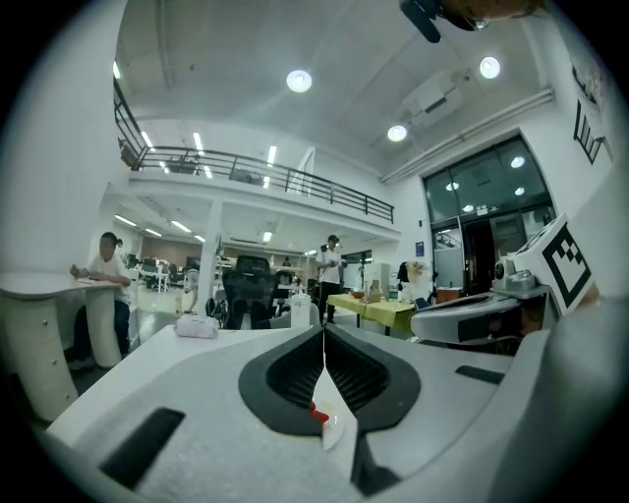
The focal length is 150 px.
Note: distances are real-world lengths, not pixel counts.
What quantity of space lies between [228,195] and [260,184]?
918 millimetres

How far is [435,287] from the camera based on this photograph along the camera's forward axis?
3.566 m

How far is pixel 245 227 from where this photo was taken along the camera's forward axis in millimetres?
4358

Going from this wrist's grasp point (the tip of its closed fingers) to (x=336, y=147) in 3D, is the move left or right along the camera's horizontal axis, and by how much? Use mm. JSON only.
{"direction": "right", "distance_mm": 602}

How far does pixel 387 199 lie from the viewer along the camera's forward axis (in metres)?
5.397

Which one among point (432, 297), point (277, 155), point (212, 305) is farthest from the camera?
point (277, 155)

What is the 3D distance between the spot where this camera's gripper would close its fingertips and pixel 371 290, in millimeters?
1759

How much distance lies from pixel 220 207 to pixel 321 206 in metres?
2.313

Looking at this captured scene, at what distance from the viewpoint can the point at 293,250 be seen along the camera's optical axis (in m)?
3.706

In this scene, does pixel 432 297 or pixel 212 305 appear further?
pixel 432 297

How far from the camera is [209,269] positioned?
243.0 centimetres

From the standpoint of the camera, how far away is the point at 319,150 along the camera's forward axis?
14.221 feet

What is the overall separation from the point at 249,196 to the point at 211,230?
1.061 metres

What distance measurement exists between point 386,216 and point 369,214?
929 mm

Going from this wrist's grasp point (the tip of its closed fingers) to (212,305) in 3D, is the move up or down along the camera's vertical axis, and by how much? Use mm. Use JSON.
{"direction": "down", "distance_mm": 913}

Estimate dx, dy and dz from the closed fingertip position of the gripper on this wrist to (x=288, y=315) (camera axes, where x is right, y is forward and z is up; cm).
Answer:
(-27.9, 115.1, -52.1)

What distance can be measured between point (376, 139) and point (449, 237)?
4.101 metres

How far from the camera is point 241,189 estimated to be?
2.822m

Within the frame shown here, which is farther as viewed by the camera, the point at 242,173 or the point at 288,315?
the point at 242,173

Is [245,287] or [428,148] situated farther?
[428,148]

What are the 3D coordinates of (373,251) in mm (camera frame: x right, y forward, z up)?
(2361, 6137, 2)

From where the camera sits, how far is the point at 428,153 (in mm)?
3632

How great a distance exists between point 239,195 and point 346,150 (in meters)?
3.949

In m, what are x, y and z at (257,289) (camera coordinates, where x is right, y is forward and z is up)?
(-0.554, 1.261, -0.337)

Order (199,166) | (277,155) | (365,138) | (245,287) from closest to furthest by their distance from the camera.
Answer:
(245,287) → (199,166) → (365,138) → (277,155)

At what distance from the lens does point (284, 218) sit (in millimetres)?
3677

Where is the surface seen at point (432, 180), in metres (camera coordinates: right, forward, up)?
(4.054, 4.219, 2.556)
